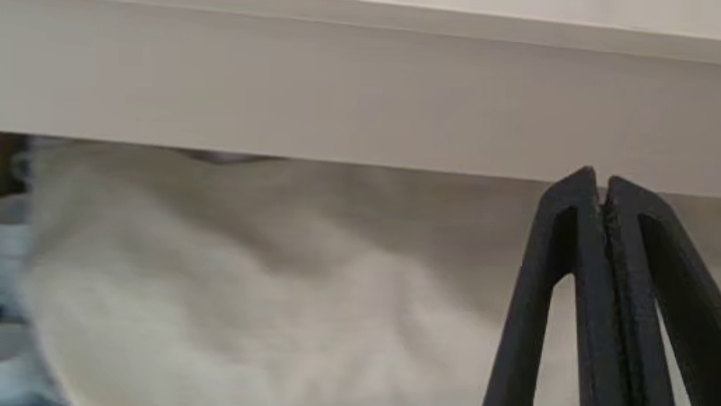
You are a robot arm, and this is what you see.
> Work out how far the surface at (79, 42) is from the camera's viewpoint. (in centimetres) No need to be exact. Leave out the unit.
53
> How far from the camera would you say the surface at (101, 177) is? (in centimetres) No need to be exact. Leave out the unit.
85
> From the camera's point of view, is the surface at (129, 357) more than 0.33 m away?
Yes.
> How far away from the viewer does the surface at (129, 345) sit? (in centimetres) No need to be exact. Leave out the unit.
81
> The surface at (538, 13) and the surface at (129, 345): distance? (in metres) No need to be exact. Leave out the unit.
0.49
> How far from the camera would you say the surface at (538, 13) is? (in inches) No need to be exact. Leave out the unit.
19
